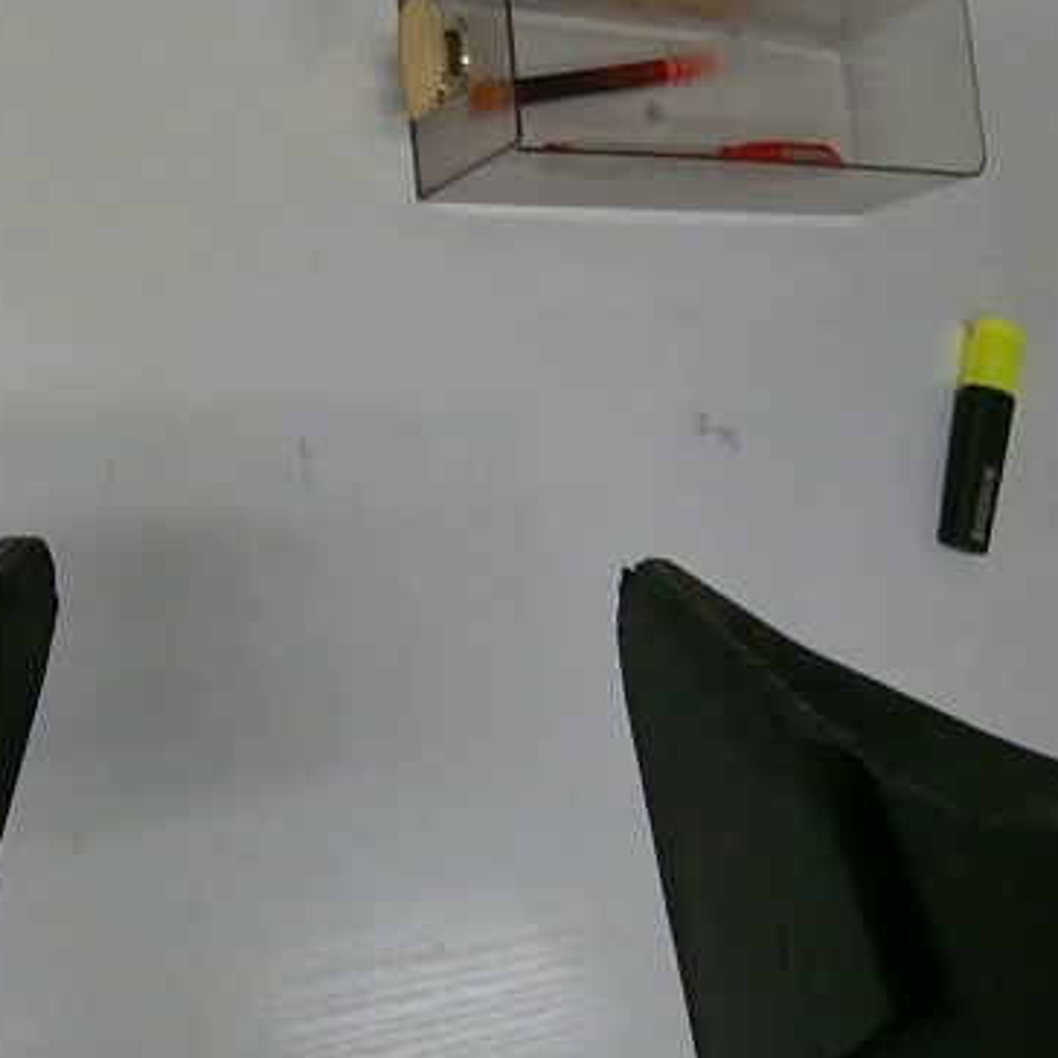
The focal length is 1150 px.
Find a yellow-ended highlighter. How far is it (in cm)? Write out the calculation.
Pixel: (998, 347)
Opposite edges: (959, 551), (1000, 322)
Size in pixels = sqrt((1000 - 959)**2 + (551 - 322)**2) = 233 px
Real size ~ 10.6 cm
Distance = focal length * real size / size in pixels = 1150 * 10.6 / 233 = 52.3 cm
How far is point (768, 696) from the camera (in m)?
0.093
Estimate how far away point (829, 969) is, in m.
0.079
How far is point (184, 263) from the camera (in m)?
0.366
